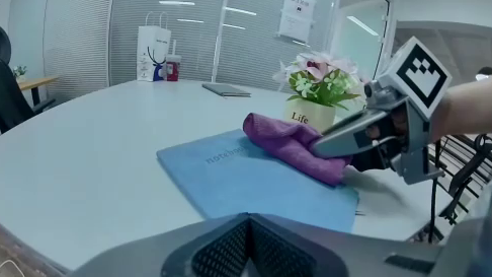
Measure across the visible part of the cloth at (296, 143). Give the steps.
Physical size ≈ 14.3 cm
Edge pixels: (247, 116), (343, 170)
Apparent size = √((343 - 247)² + (170 - 116)²) = 110 px
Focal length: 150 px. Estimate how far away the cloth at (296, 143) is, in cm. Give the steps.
Depth = focal length · physical size / apparent size = 150 · 14.3 / 110 = 19.5 cm
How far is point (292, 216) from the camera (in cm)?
13.0
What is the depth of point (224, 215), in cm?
11.9
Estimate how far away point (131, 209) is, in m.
0.106
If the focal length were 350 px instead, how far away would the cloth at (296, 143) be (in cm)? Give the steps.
Depth = focal length · physical size / apparent size = 350 · 14.3 / 110 = 45.5 cm
